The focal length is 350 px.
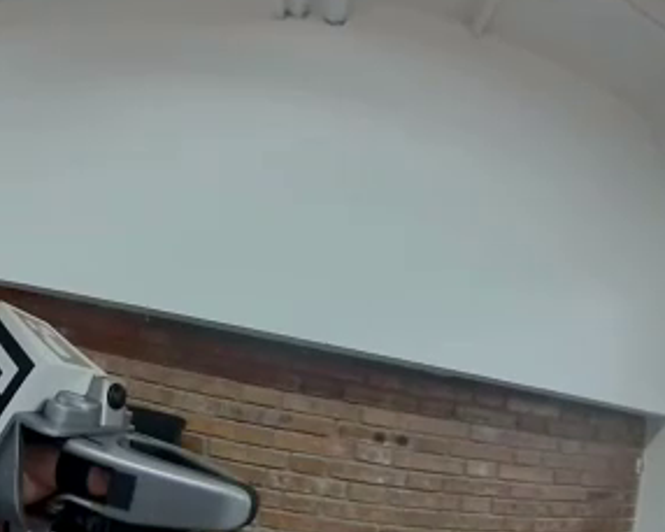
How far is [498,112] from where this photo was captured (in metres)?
1.375

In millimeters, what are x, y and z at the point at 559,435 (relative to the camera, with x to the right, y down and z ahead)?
(806, 564, 982)

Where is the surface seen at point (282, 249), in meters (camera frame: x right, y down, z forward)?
(-0.144, -0.049, 1.037)

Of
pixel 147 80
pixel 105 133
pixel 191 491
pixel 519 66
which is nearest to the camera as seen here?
pixel 191 491

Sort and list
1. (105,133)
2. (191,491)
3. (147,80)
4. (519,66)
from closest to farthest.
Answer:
(191,491) → (105,133) → (147,80) → (519,66)

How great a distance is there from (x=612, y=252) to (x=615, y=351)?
0.412 meters

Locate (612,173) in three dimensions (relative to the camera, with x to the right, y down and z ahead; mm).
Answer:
(1226, -495, 1340)

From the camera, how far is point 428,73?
1426 millimetres

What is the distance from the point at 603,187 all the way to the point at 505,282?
76.8 cm

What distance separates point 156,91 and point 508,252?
139.0 centimetres

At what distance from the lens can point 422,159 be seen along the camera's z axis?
121.7 cm

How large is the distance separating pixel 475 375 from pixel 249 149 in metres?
1.004

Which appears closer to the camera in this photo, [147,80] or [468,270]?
[468,270]

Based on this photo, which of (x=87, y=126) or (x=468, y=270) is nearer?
(x=468, y=270)

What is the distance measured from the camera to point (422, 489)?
2.933 ft

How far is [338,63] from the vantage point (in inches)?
54.98

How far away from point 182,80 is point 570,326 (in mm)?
1661

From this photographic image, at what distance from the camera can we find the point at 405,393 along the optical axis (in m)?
1.018

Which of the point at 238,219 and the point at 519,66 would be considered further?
the point at 519,66

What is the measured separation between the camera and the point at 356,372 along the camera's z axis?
1.036m

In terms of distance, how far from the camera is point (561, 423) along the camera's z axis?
100.0cm

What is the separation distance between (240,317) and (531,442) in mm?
1031

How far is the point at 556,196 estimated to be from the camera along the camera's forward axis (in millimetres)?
1226
